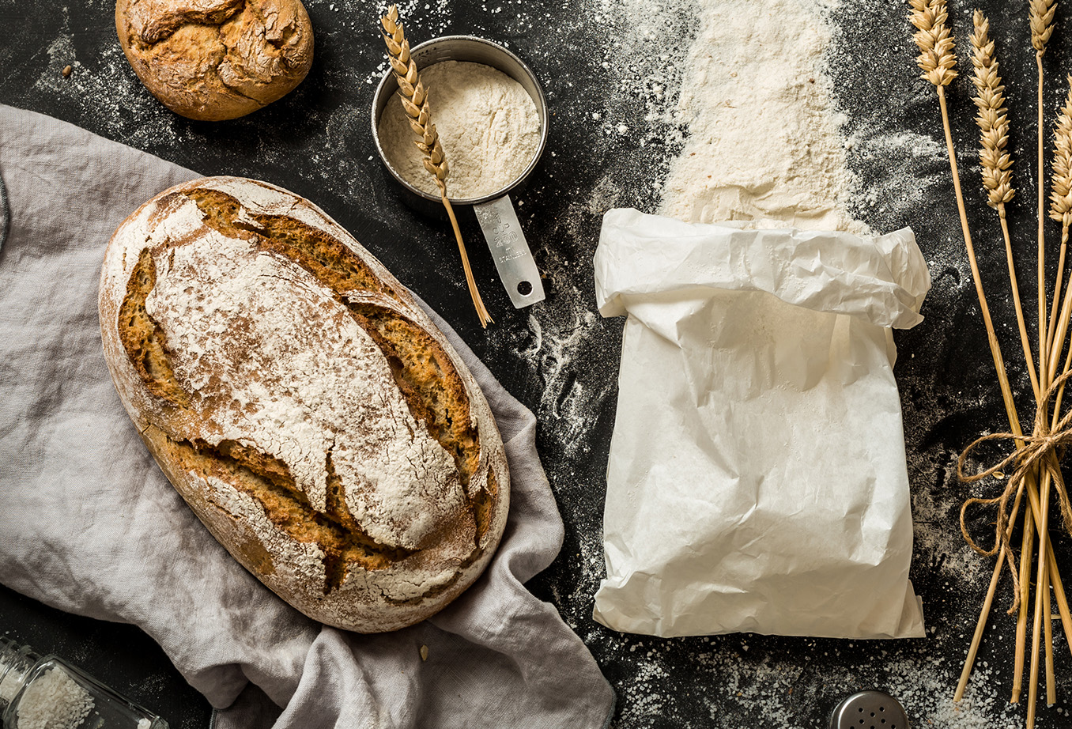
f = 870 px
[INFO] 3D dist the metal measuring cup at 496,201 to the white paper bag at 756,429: 7.0 inches
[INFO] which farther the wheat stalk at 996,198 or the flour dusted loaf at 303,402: the wheat stalk
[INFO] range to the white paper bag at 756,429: 17.5 inches
